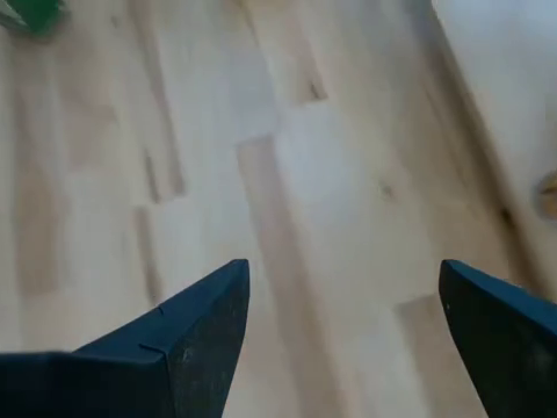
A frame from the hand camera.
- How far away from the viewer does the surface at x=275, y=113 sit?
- 32.0 centimetres
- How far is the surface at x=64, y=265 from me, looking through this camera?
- 29.3 centimetres
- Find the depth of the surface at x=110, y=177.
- 30.9 centimetres
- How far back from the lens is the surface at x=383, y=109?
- 31.8 centimetres
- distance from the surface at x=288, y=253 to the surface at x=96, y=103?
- 20.4 centimetres
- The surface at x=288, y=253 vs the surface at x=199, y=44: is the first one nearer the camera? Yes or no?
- Yes
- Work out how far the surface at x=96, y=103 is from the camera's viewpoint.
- 32.6 centimetres
